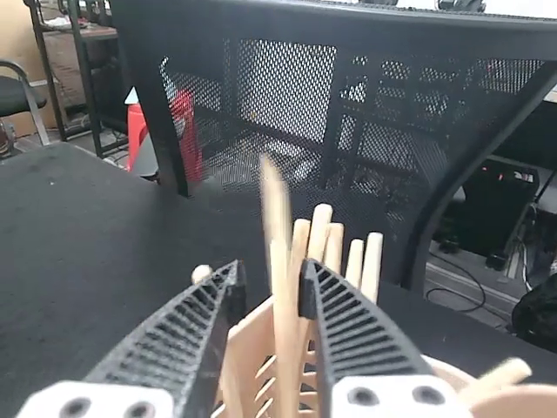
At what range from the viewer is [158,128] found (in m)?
0.49

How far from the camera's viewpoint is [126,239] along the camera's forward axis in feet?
1.36

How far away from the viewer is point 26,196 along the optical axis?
0.48 metres

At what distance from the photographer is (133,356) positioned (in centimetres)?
8.7

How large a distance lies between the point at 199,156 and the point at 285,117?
137mm

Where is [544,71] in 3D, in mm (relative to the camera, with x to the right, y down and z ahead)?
(261, -127, 379)

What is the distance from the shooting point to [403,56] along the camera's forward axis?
0.35 meters

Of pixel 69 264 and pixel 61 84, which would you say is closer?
pixel 69 264

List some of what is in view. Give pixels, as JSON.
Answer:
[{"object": "wooden chopstick", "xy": [278, 252]}]

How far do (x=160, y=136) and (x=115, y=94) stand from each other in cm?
181.8

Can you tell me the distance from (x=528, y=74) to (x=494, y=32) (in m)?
0.08

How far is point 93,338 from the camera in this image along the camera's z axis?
0.30 meters

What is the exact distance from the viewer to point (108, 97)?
2128 mm

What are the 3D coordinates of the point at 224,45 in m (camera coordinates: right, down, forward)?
(-0.046, -0.149, 0.373)

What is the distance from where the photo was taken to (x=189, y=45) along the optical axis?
1.258 ft

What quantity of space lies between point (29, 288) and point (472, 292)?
1474 millimetres

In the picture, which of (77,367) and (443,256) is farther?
(443,256)

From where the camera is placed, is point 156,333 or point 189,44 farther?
point 189,44
